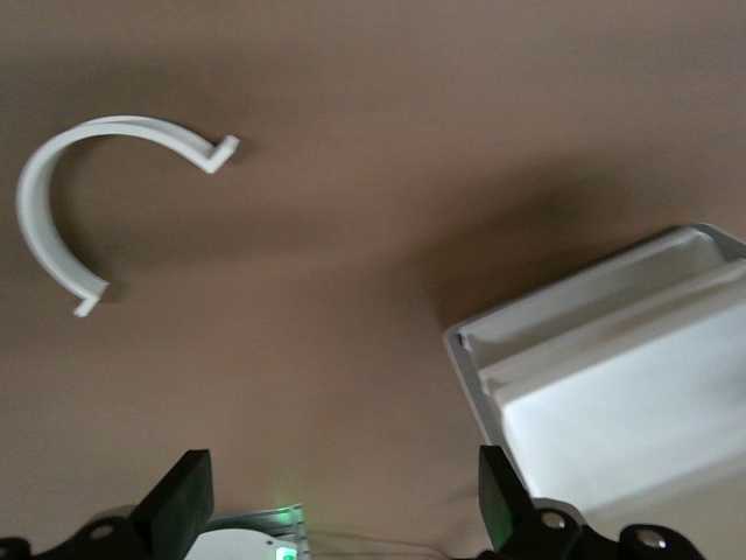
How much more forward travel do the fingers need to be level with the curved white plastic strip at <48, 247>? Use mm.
186

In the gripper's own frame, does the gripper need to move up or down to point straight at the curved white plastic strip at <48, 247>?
up

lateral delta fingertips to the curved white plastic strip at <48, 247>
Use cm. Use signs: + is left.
24.2

